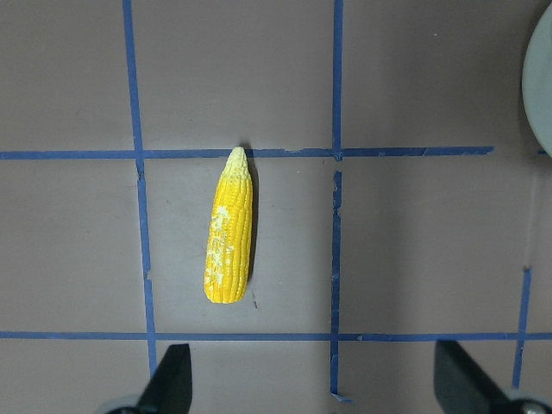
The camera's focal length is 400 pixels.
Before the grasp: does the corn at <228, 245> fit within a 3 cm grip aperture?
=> Nope.
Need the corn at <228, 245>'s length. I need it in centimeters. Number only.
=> 18.6
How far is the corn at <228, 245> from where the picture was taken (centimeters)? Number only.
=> 46.3
